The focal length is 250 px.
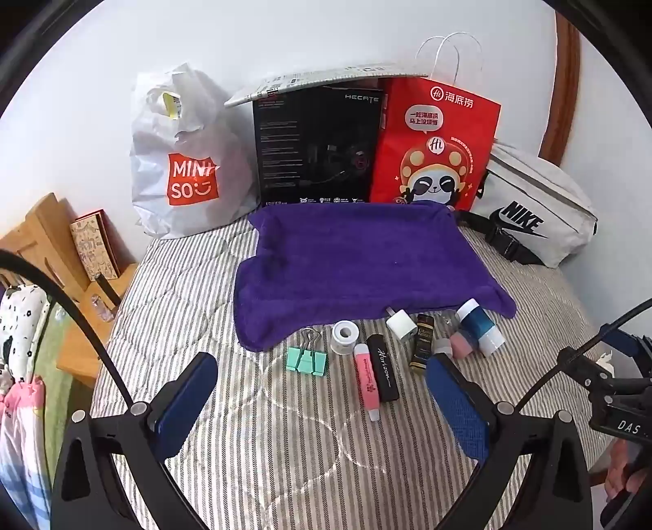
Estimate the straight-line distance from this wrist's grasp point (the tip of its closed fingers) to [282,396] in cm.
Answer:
14.3

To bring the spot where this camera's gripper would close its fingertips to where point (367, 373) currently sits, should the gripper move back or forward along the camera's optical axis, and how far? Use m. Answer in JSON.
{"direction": "forward", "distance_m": 0.117}

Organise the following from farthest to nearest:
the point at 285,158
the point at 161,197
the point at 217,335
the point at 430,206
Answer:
the point at 430,206, the point at 285,158, the point at 161,197, the point at 217,335

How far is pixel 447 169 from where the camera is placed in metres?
0.390

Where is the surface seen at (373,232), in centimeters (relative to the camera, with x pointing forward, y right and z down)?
(41.5, 8.7, -8.5)

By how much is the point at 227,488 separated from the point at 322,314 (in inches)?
8.68

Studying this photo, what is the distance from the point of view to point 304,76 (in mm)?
293

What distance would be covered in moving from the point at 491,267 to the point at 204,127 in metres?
0.516

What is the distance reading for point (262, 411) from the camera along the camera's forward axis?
0.745 ft

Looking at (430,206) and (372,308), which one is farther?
(430,206)

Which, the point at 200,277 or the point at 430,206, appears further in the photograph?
the point at 430,206

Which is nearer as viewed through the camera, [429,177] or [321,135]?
[321,135]

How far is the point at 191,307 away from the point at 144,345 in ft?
0.287

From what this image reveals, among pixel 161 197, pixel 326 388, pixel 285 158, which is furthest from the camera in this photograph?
pixel 285 158

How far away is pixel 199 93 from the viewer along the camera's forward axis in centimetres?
24.9

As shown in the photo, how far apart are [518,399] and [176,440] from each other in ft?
1.154

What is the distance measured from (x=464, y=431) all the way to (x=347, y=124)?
419 mm

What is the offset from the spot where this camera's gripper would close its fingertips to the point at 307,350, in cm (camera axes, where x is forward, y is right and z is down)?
(14.6, -1.7, 4.2)

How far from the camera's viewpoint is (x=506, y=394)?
226mm

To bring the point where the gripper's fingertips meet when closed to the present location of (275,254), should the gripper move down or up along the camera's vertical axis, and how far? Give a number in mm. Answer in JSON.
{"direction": "up", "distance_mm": 75}

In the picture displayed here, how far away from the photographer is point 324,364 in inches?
10.14

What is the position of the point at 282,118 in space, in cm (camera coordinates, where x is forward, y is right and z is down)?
(33.2, -6.2, -26.0)

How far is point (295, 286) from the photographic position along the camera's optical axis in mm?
330

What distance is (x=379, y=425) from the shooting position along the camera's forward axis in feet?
0.716

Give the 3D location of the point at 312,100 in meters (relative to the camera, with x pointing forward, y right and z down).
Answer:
(0.313, -0.014, -0.283)

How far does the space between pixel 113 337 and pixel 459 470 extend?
0.473 meters

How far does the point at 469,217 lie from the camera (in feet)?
1.462
